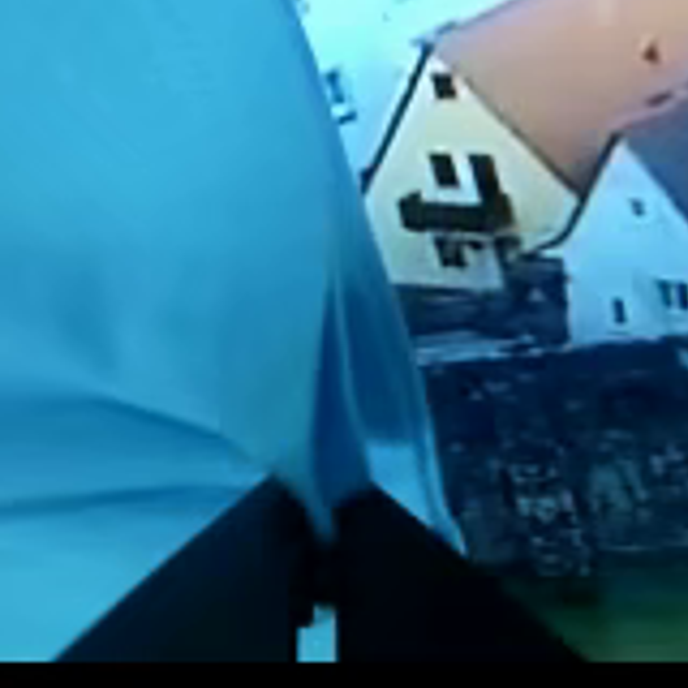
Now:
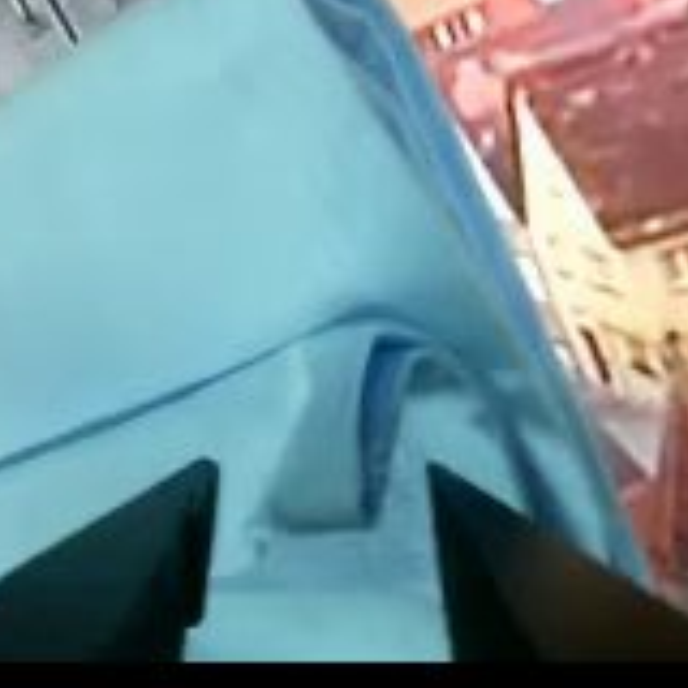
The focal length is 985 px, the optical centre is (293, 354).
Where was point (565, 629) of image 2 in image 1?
on the gripper
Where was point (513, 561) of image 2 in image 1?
on the gripper
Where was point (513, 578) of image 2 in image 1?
on the gripper
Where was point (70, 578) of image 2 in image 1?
on the gripper
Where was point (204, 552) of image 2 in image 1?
on the gripper
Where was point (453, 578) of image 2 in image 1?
on the gripper
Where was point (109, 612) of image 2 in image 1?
on the gripper
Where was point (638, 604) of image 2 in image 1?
on the gripper
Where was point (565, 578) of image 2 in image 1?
on the gripper
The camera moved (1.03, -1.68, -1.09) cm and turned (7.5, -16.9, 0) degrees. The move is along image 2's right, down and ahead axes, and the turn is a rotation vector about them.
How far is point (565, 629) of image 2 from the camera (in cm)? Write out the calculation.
In image 1: it moves with the camera, so can't triangulate
Depth by eye ≈ 10.6 cm
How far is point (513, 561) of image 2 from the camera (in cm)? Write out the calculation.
In image 1: it moves with the camera, so can't triangulate
Depth by eye ≈ 12.5 cm
